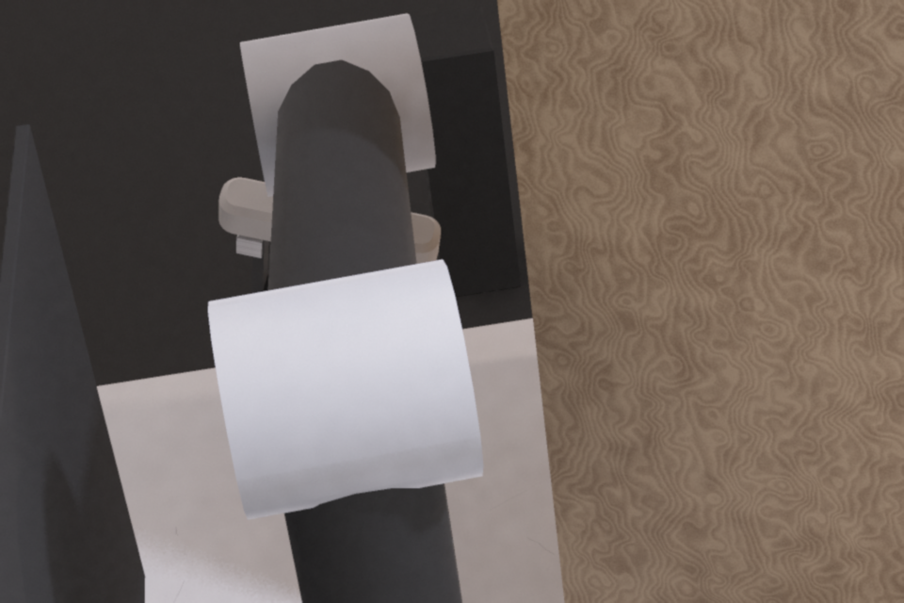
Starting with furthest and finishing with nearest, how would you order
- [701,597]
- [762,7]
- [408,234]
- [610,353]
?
[701,597] → [610,353] → [408,234] → [762,7]

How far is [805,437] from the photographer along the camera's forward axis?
4.161ft

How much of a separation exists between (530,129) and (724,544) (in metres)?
0.294

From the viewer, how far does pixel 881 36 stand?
1.099 meters

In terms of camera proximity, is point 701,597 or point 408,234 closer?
point 408,234

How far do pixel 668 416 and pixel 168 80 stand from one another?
2.978 meters

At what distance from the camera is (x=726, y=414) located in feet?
4.210

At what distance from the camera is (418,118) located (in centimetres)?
143.7

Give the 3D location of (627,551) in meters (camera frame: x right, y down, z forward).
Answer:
(0.109, 0.155, 1.382)

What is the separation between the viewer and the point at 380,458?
101.7cm

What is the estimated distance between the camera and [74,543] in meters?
1.168

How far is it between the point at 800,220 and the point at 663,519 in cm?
25.1

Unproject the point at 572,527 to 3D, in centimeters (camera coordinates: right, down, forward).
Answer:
(7.5, 14.1, 139.0)

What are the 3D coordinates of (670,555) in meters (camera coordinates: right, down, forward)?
(0.134, 0.156, 1.368)

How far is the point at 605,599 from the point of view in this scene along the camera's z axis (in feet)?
4.643

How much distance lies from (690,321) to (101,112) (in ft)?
9.739

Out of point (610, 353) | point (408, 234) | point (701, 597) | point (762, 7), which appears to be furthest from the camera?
point (701, 597)

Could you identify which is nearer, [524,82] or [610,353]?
[524,82]

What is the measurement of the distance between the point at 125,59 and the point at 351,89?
115.98 inches

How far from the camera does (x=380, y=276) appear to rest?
41.05 inches

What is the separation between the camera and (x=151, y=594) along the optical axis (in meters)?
1.604

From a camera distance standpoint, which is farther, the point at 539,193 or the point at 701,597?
the point at 701,597

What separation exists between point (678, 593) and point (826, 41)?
0.414 metres
